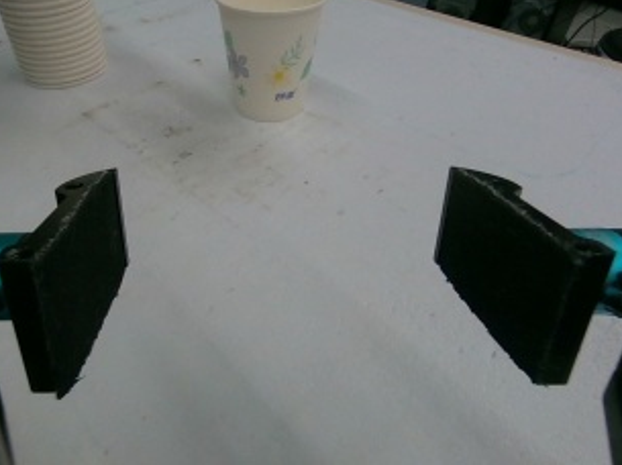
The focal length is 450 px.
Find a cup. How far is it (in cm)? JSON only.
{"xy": [286, 21], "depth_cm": 26.8}
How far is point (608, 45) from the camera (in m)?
0.934
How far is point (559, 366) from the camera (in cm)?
7.6
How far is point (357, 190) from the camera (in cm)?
26.6
